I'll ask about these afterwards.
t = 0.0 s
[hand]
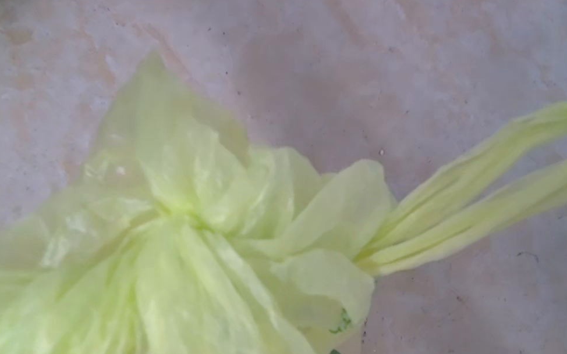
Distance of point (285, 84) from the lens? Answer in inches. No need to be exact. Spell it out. thirteen inches
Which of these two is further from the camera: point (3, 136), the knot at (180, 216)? point (3, 136)
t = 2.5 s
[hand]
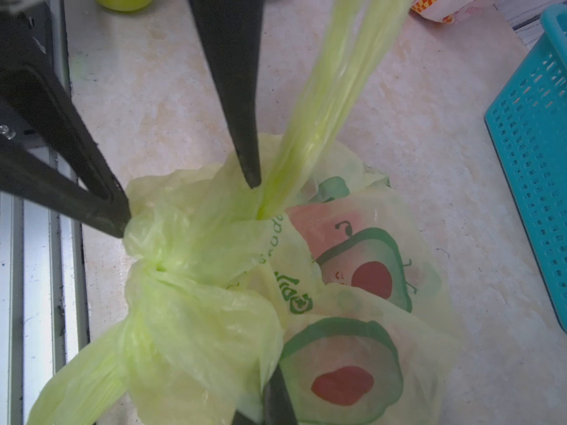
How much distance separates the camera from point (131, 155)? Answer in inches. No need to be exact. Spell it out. nine inches
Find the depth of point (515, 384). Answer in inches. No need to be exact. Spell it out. nine inches
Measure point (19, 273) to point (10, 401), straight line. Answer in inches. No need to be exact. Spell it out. four inches
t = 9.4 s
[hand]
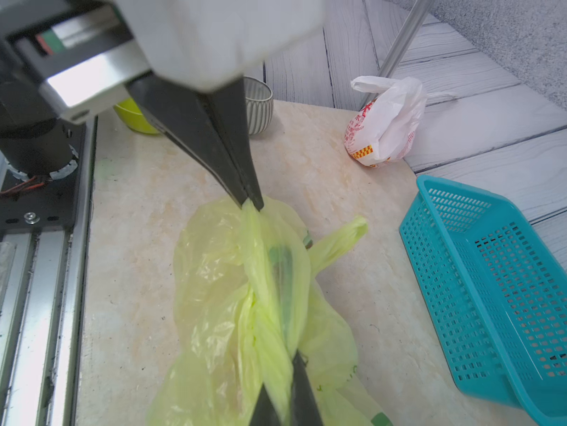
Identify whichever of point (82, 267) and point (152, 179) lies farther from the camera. point (152, 179)
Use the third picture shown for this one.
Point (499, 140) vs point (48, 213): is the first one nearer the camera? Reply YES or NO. NO
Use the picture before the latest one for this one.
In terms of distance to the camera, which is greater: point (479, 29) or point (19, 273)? point (479, 29)
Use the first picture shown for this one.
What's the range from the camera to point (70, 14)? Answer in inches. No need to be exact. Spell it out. fourteen inches
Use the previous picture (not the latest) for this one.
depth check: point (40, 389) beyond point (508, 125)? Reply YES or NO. NO
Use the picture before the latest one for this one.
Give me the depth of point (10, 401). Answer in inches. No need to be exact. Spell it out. six inches
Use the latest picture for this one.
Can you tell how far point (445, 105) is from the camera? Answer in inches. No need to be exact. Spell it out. twenty-three inches
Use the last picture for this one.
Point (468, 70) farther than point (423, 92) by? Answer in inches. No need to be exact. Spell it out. three inches
